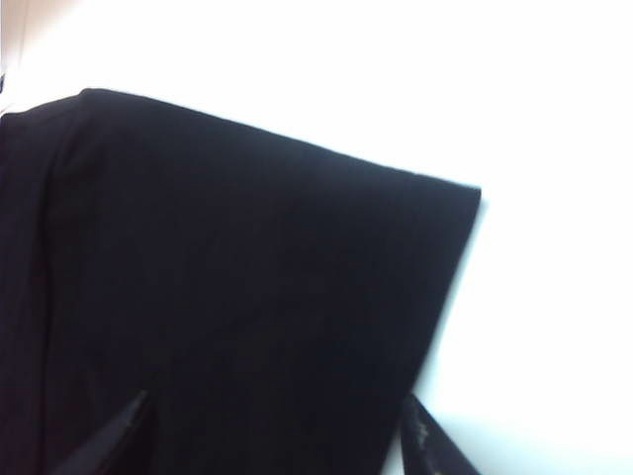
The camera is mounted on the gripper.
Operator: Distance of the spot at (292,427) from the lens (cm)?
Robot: 12.9 centimeters
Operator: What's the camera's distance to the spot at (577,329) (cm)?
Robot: 9.9 centimeters
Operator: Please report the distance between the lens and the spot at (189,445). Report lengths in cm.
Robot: 14.3 centimeters
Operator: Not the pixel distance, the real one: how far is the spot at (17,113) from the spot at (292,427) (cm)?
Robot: 25.9 centimeters
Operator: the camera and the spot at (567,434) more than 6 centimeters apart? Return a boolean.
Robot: True
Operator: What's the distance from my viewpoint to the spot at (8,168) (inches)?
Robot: 10.1 inches
